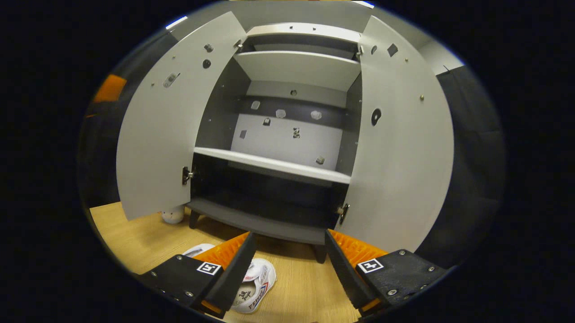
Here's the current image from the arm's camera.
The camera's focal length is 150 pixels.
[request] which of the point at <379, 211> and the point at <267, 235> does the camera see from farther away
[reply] point at <267, 235>
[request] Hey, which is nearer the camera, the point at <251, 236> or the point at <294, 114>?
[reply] point at <251, 236>
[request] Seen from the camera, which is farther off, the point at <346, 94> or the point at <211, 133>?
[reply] point at <346, 94>
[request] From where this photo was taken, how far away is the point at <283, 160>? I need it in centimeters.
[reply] 63.4
